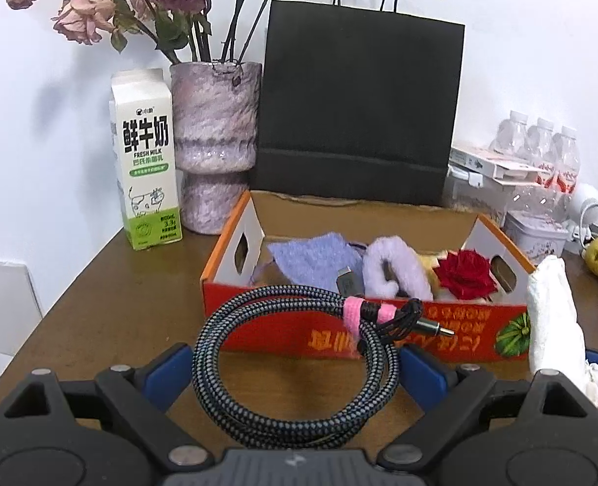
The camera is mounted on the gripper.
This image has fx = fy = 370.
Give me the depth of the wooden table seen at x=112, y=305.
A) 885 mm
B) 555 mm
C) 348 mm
C
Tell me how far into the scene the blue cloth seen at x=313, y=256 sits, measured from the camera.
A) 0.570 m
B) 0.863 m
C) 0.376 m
C
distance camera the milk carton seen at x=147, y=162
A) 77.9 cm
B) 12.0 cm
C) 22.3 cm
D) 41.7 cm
D
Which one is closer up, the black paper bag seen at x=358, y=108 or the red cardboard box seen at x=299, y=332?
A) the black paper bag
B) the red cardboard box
B
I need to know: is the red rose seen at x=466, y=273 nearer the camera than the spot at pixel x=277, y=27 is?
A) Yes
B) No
A
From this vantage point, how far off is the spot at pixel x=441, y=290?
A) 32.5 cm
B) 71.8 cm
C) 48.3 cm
A
